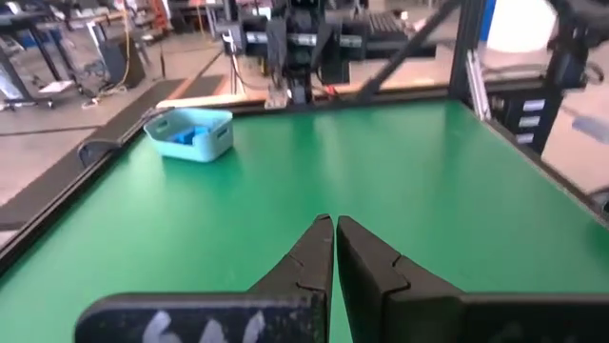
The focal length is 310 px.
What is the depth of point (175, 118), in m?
0.640
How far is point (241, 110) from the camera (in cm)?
73.5
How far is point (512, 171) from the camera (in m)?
0.461
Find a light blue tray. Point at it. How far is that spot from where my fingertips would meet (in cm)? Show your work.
Where the fingertips would meet: pixel (335, 227), depth ~ 11.0 cm
Light blue tray: pixel (181, 131), depth ~ 64.4 cm
Forward = object depth - fingertip depth = 64.4 - 11.0 = 53.4 cm
Right of the fingertips ~ -27.4 cm
Down from the fingertips ~ -10.7 cm
Straight-line distance = sqrt(forward**2 + right**2 + down**2) = sqrt(53.4**2 + (-27.4)**2 + (-10.7)**2) = 61.0 cm
